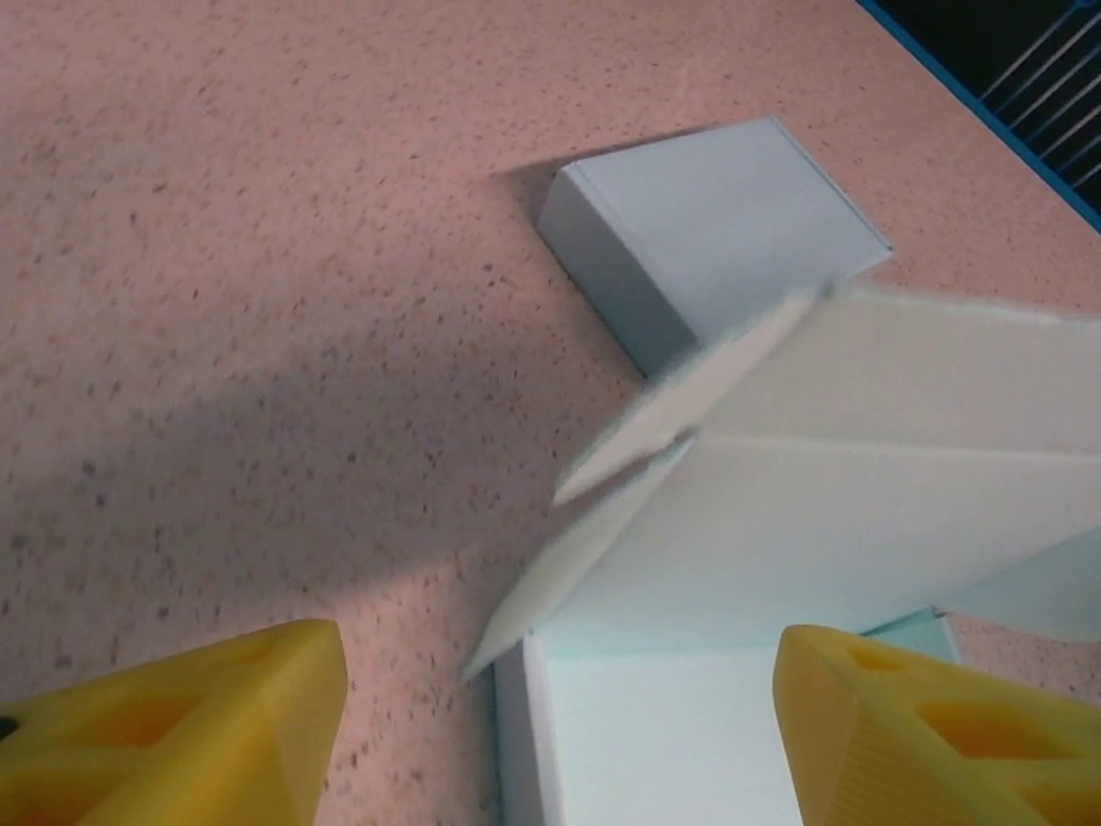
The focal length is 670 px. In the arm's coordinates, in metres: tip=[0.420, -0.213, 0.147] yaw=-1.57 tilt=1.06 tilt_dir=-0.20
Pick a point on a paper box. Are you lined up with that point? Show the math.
Paper box: pixel (885, 463)
Going straight down, the gripper lands at: (411, 746)
Offset right in the image ≈ 0.065 m
Offset up in the image ≈ 0.039 m
Image right, in the arm's axes = (cos(yaw), sin(yaw)) = (cos(-1.57), sin(-1.57)) = (0.001, -1.000)
Image up, in the arm's axes = (-sin(yaw), cos(yaw)) = (1.000, 0.001)
Move = offset right * image right + offset up * image up = 0.065 * (0.001, -1.000) + 0.039 * (1.000, 0.001) = (0.039, -0.065) m
New position = tip + move = (0.420, -0.213) + (0.039, -0.065) = (0.459, -0.278) m
Length of the move = sqrt(0.039^2 + (-0.065)^2) = 0.076 m
Lined up (within 0.02 m)? 0.076 >= 0.02, so no
